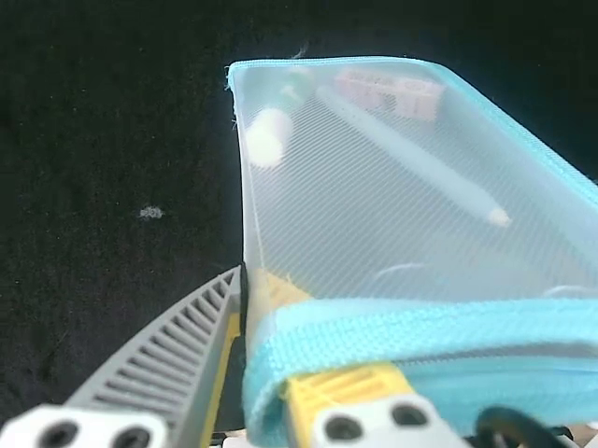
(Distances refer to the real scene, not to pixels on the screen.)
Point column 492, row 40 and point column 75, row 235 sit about 29 cm from each other.
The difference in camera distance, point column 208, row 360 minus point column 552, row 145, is -18 cm.
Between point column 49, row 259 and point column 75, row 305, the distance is 3 cm.
